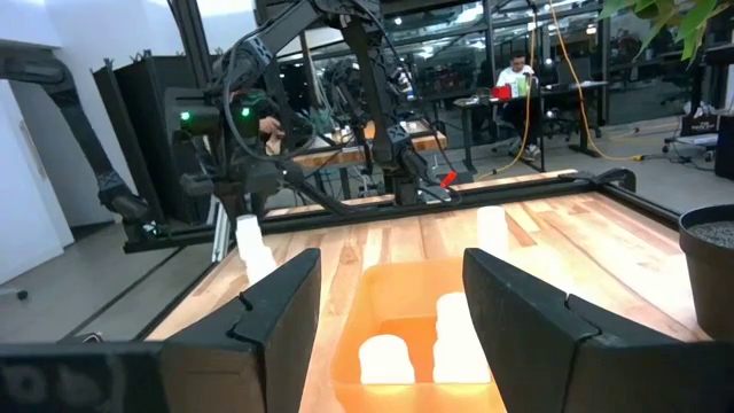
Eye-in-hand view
Question: Give the lateral move that would center the gripper on the basket at (345, 345).
Answer: About 26 mm to the left, I think.

Question: tcp to the basket at (345, 345) along the approach axis, how far
Answer: Close to 147 mm.

Question: Up or down, and how much, to bring the fingers in line with the basket at (345, 345) in the wrist camera picture?
Answer: The basket at (345, 345) is 155 mm down.

